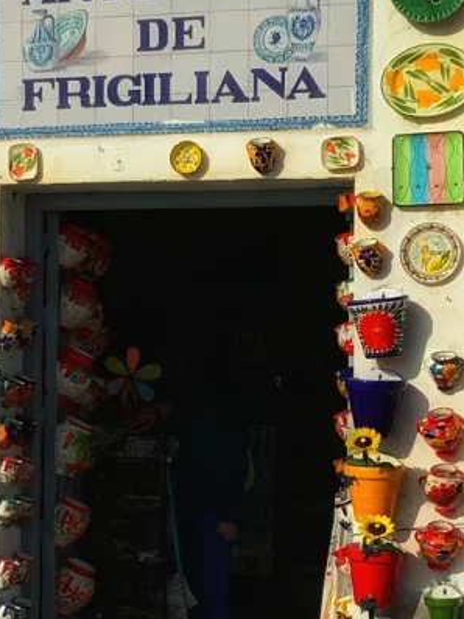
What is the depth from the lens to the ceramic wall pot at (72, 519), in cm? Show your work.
Opposite edges: (67, 496), (67, 548)
Actual span parallel to the image plane: about 22.2 cm
Apparent span = 548 - 496 = 52 px
Focal length: about 1690 px
Distance = focal length * actual span / apparent span = 1690 * 22.2 / 52 = 721.5 cm
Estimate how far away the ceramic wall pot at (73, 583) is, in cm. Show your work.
Opposite edges: (72, 558), (72, 616)
Actual span parallel to the image plane: about 25.2 cm
Apparent span = 616 - 558 = 58 px
Distance = focal length * actual span / apparent span = 1690 * 25.2 / 58 = 734.3 cm
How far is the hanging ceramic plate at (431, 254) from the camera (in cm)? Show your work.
Opposite edges: (399, 254), (463, 254)
Actual span parallel to the image plane: about 24.3 cm
Apparent span = 463 - 399 = 64 px
Distance = focal length * actual span / apparent span = 1690 * 24.3 / 64 = 641.7 cm
